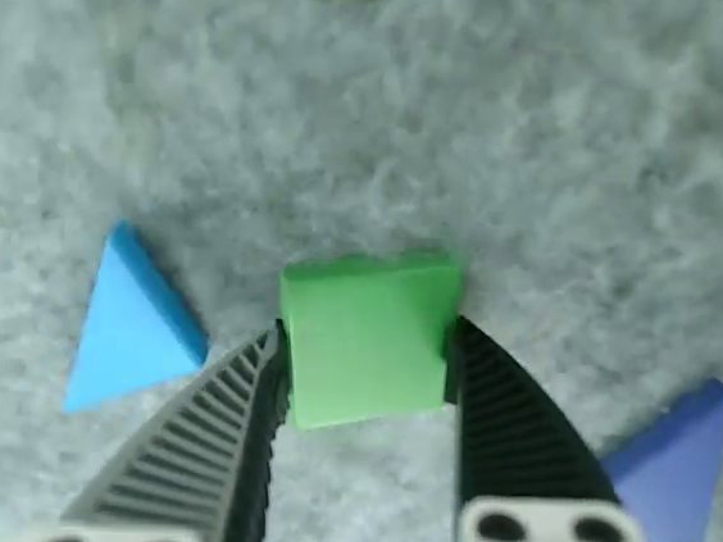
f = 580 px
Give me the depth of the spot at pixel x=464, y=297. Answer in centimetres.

around 11.9 centimetres

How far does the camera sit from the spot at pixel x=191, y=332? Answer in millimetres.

around 120 millimetres

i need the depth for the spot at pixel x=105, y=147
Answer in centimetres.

around 10.0 centimetres

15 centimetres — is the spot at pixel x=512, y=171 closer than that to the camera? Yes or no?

yes

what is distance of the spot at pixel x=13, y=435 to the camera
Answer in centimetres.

around 12.8 centimetres

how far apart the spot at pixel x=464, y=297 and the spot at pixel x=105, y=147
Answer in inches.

around 2.9 inches

